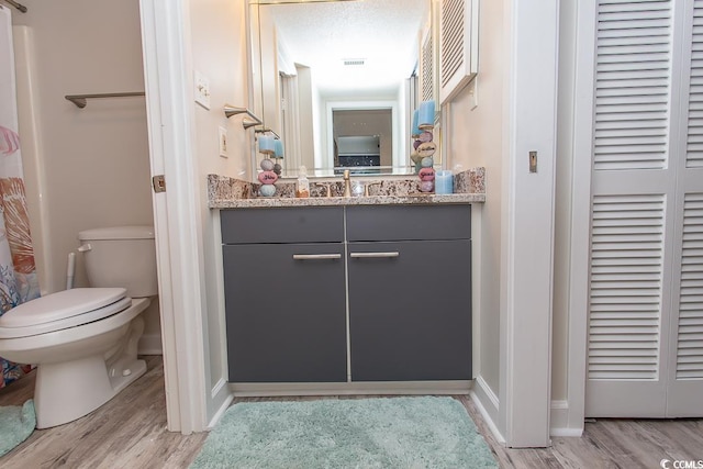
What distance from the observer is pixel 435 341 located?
4.36 feet

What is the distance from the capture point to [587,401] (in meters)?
1.20

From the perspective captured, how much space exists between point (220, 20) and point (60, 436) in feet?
5.78

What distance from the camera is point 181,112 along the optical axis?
111 cm

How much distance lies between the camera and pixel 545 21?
3.22ft

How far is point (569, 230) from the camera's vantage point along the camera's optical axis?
1098 millimetres

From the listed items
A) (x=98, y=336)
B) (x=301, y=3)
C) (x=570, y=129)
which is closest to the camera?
(x=570, y=129)

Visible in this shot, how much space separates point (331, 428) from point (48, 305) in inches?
46.1

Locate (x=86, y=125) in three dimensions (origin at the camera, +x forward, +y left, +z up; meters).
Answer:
(1.80, 1.43, 0.59)

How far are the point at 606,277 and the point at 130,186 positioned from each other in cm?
224

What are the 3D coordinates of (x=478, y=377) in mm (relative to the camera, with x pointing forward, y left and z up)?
(1337, -510, -574)

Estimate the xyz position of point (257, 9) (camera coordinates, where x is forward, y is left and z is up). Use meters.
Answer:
(1.82, 0.51, 1.23)

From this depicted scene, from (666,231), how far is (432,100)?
109 cm

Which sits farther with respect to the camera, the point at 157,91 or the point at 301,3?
the point at 301,3

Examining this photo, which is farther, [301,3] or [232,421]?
[301,3]

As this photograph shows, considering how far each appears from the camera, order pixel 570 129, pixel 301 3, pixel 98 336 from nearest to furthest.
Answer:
pixel 570 129 → pixel 98 336 → pixel 301 3

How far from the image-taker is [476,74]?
1326mm

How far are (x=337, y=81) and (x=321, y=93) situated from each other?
4.5 inches

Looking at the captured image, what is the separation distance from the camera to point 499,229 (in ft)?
3.70

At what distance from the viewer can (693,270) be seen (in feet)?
3.77

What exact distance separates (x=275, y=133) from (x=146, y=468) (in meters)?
1.58

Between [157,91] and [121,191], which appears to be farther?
[121,191]

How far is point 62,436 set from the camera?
1.21 meters
